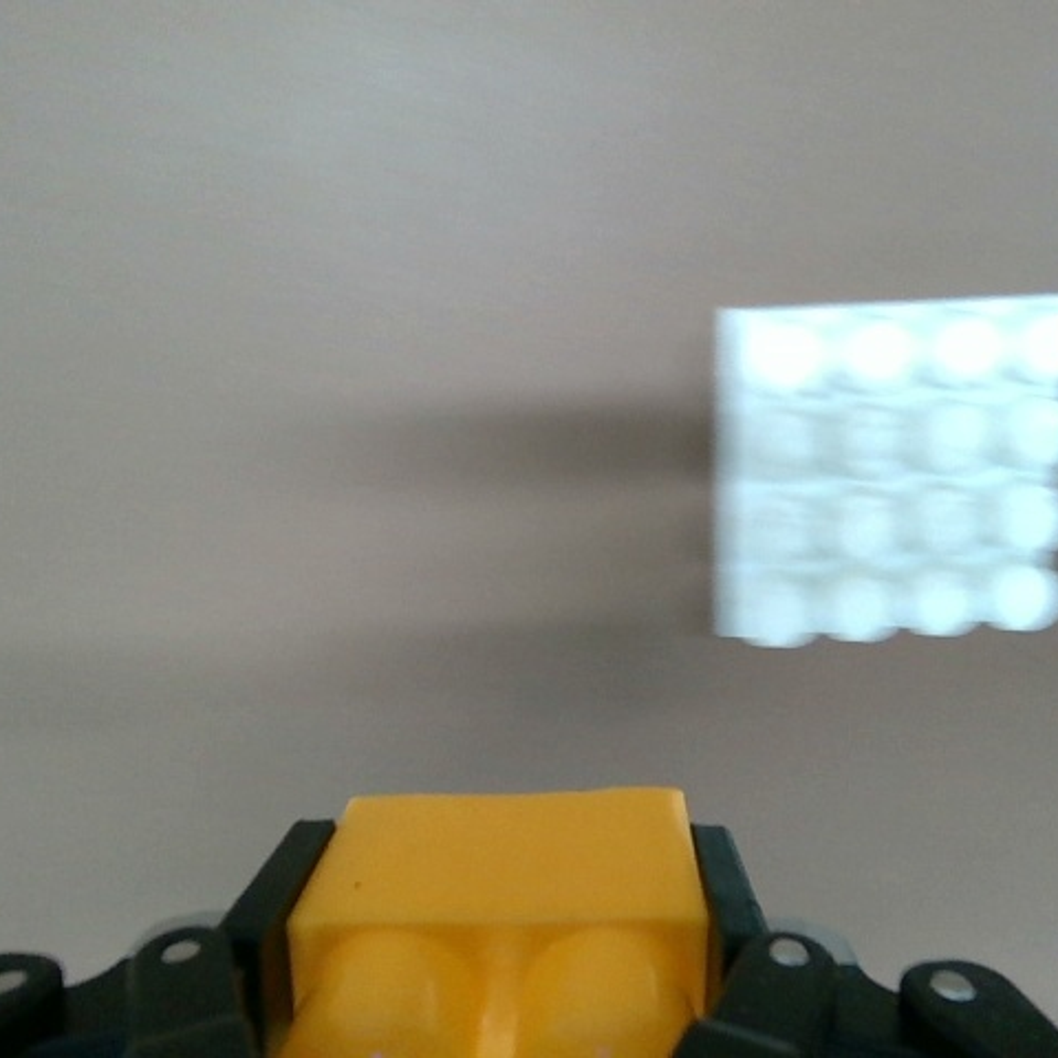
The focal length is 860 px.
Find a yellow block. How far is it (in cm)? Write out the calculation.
Location: (530, 924)
Endpoints: (289, 923), (706, 923)
Apparent size = 706 − 289 = 417 px
Real size ≈ 5.9 cm
Distance from the camera = focal length × real size ÷ apparent size = 860 × 5.9 ÷ 417 = 12.2 cm
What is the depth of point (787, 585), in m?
0.296
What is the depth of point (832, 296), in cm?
29.9
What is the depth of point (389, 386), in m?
0.303
